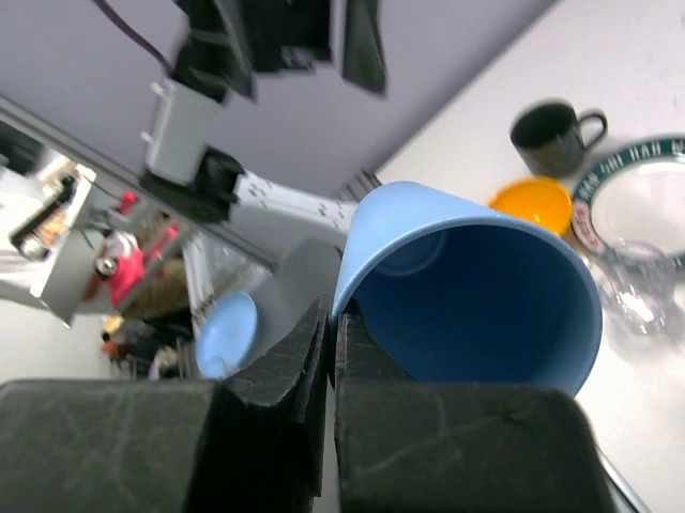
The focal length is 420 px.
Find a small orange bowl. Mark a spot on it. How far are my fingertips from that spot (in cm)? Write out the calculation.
Where the fingertips would meet: at (335, 306), depth ≈ 14.9 cm
Small orange bowl: at (536, 200), depth ≈ 62.5 cm
Ahead = object depth − fingertip depth = 62.5 − 14.9 = 47.6 cm
Right of the fingertips ≈ 28.2 cm
Down from the fingertips ≈ -9.9 cm
Distance = √(ahead² + right² + down²) = √(47.6² + 28.2² + (-9.9)²) = 56.2 cm
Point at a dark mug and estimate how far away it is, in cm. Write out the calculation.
Position in the image: (550, 123)
Opposite edges: (530, 109), (583, 156)
Size in pixels = √((583 − 530)² + (156 − 109)²) = 71 px
True size ≈ 10.4 cm
Depth = focal length × true size ÷ size in pixels = 420 × 10.4 ÷ 71 = 61.5 cm
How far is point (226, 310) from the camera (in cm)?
99.2
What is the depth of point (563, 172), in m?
0.634
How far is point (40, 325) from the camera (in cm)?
219.4
